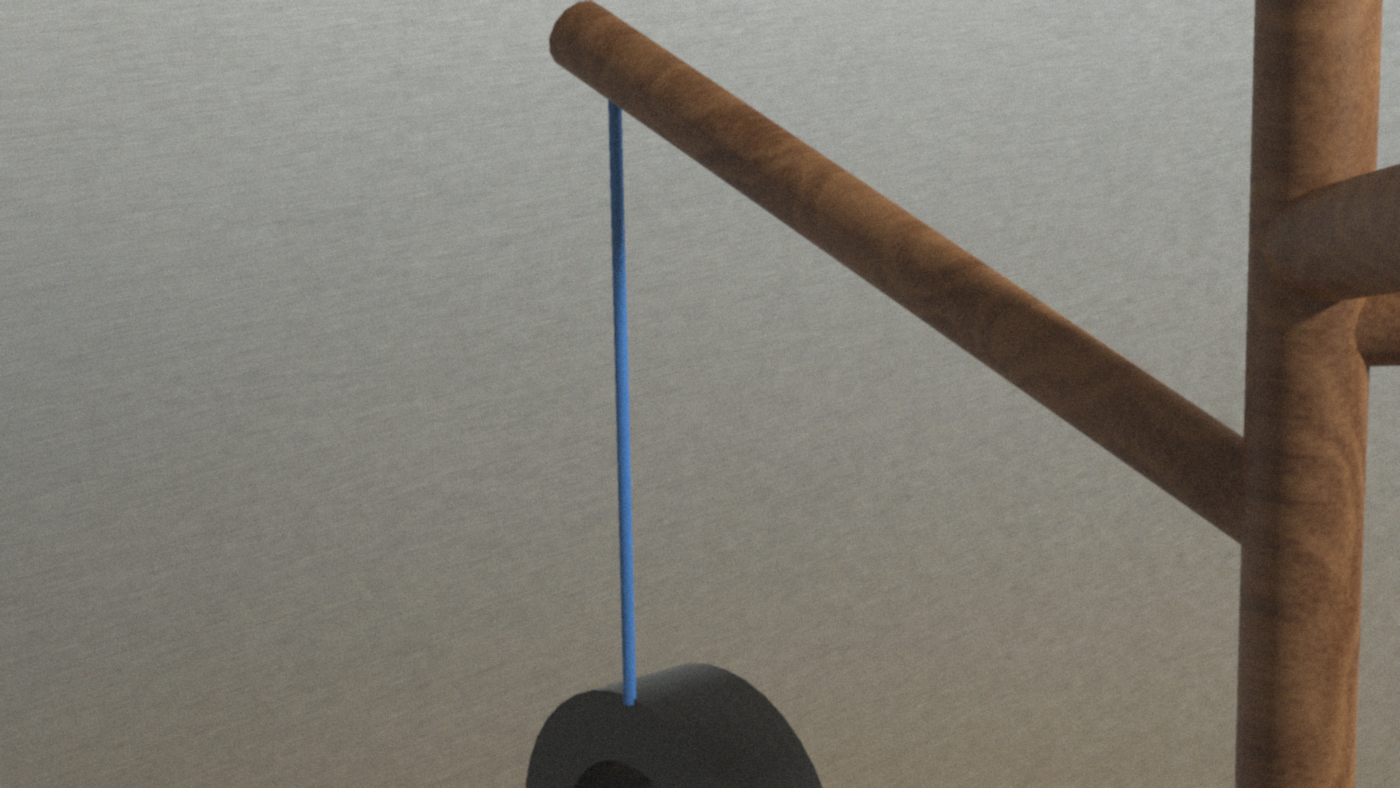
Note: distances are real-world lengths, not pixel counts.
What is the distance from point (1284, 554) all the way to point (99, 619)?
1.468 ft

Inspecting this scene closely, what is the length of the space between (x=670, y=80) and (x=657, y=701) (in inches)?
3.77

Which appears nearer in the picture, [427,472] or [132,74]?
[132,74]

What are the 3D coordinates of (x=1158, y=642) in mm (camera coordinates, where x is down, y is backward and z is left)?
(100, -1125, -184)

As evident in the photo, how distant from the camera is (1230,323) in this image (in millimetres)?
1137

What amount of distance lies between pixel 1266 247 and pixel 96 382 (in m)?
0.440

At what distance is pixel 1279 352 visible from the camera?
31.1 centimetres

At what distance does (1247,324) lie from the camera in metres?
0.315

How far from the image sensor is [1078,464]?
1060mm

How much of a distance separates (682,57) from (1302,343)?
1.822ft

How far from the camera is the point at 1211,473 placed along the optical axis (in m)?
0.323

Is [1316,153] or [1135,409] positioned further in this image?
[1135,409]

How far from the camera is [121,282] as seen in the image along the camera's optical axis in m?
0.696

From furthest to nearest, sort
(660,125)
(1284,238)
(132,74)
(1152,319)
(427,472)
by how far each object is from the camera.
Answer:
(1152,319), (427,472), (132,74), (660,125), (1284,238)

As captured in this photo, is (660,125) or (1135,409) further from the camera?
(660,125)

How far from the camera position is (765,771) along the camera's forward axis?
1.366ft

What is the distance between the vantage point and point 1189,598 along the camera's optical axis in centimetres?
114.0

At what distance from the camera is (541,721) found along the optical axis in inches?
33.09

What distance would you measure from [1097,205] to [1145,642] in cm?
18.5

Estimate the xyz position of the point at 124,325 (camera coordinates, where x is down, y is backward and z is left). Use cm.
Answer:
(-1.7, -69.9, 14.3)

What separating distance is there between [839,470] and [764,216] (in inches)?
3.91

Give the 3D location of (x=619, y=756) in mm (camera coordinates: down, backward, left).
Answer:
(55, -427, 12)

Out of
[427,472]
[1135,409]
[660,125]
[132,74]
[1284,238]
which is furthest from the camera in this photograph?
[427,472]
